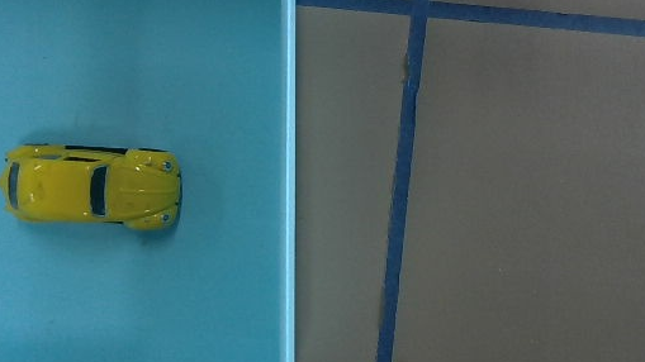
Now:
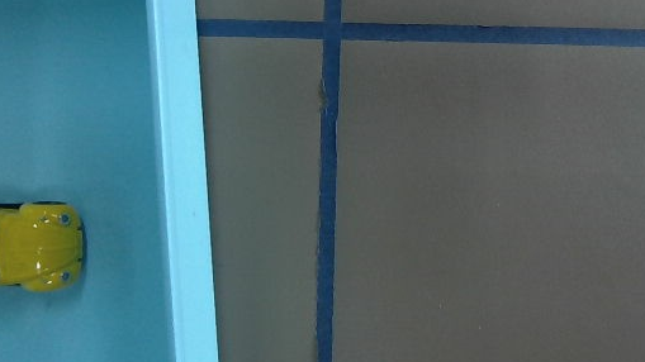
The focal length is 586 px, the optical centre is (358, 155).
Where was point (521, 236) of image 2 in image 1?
[579, 211]
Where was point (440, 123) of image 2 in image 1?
[513, 102]
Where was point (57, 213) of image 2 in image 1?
[161, 160]
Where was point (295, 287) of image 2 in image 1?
[368, 243]
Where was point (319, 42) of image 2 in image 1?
[407, 18]
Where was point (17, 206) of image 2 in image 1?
[123, 152]
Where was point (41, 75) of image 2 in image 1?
[149, 32]
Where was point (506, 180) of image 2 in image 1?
[570, 159]
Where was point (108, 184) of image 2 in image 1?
[205, 136]
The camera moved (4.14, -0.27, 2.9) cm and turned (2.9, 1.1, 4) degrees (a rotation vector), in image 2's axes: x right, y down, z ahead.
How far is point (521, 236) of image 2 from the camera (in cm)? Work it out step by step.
Same point in image 1: (579, 211)
Lens distortion: small
With the camera's turn undone = (579, 211) rotated by (-2.9, -1.1, -4) degrees = (572, 225)
Disparity in x = 572 − 521 = 51 px
Pixels from centre = 572 − 358 = 214 px
Depth = (focal length × move right − pixels from centre × move ahead) / disparity = (586 × 4.14 − 214 × 2.9) / 51 = (2426.04 − 620.6) / 51 = 1805.44 / 51 = 35.4 cm
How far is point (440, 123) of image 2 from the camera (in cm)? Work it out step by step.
Same point in image 1: (513, 102)
Lens distortion: small
With the camera's turn undone = (513, 102) rotated by (-2.9, -1.1, -4) degrees = (497, 122)
Disparity in x = 497 − 440 = 57 px
Pixels from centre = 497 − 358 = 139 px
Depth = (focal length × move right − pixels from centre × move ahead) / disparity = (586 × 4.14 − 139 × 2.9) / 57 = (2426.04 − 403.1) / 57 = 2022.94 / 57 = 35.5 cm
